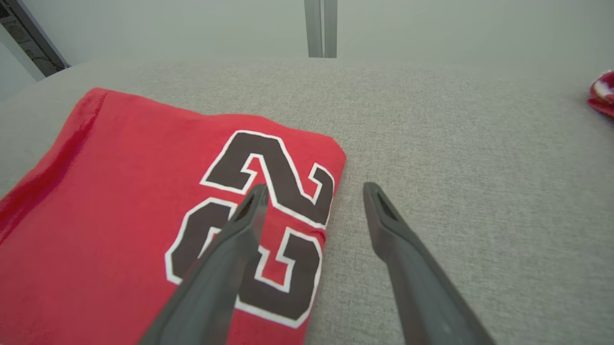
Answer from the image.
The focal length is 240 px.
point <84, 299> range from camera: 11 cm
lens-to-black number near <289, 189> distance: 13 cm
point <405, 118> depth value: 22 cm
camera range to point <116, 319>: 11 cm
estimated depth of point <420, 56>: 59 cm
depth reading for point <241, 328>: 10 cm
